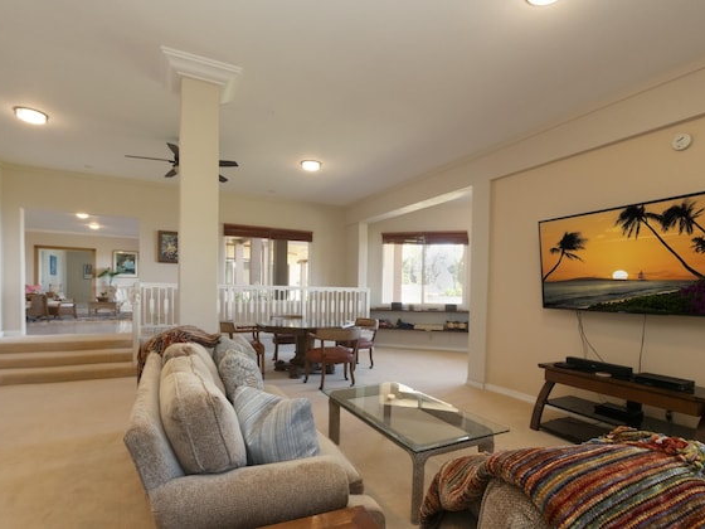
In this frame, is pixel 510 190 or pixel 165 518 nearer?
pixel 165 518

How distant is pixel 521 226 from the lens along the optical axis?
13.1 feet

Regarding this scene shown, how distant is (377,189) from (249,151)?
2.50 m

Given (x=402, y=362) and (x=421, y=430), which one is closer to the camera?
(x=421, y=430)

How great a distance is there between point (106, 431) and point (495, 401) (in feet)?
11.7

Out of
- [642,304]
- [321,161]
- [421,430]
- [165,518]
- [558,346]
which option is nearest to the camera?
[165,518]

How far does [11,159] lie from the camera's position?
531 centimetres

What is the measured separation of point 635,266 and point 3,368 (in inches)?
258

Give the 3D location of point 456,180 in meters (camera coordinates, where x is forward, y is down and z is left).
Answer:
(4.90, -1.11, -1.38)

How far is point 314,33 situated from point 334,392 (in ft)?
8.30

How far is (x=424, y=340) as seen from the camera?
7066 millimetres

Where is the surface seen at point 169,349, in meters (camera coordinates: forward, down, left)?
(2.23, 0.50, 1.07)

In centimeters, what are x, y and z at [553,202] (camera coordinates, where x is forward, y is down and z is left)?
(365, -62, -200)

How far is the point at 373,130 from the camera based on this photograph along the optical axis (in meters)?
3.98

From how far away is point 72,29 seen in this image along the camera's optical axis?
2.49m

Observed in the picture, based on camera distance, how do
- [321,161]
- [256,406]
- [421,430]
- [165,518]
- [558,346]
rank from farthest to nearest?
[321,161] > [558,346] > [421,430] > [256,406] > [165,518]

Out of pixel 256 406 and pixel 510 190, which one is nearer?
pixel 256 406

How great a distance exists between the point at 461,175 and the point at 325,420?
11.1 ft

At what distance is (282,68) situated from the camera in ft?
9.35

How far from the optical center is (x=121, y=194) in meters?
6.17

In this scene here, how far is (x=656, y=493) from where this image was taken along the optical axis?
0.75 m

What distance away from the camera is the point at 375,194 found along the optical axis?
682 cm

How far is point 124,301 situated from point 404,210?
9331mm
